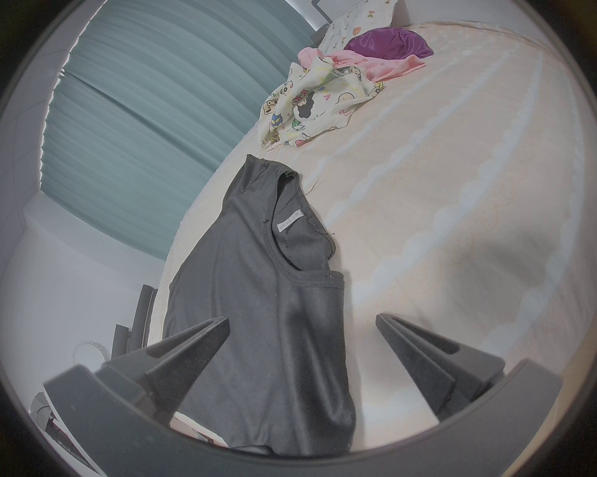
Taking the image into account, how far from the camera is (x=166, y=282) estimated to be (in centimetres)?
67.7

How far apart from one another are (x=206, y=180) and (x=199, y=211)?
1005 millimetres

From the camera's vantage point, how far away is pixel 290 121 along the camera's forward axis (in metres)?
0.300

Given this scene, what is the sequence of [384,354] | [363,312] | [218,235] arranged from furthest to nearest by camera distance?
[218,235], [363,312], [384,354]

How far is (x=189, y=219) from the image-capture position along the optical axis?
0.908 metres

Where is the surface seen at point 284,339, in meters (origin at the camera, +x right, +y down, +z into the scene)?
(-0.011, 0.081, 0.118)

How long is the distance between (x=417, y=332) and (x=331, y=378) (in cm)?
6.2

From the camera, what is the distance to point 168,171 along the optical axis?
130.0 centimetres

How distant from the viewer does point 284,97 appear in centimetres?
25.2

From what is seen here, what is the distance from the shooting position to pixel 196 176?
1444 millimetres

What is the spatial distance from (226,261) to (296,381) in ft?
0.695

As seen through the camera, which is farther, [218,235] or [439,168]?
[218,235]

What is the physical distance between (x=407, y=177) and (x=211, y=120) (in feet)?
5.462

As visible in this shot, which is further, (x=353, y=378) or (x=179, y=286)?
(x=179, y=286)

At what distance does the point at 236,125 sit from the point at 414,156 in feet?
5.291

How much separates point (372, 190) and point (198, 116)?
5.506 ft

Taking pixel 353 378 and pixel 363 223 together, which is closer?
pixel 353 378

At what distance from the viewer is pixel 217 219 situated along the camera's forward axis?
0.395 meters

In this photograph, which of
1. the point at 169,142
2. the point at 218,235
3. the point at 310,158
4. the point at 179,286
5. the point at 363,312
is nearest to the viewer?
the point at 363,312

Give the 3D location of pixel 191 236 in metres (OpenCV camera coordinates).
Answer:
(-0.454, -0.012, 0.611)

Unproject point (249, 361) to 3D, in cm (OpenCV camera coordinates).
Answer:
(-4.8, 12.0, 13.3)

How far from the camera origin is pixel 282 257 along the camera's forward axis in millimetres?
163

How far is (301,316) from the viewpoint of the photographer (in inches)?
4.70
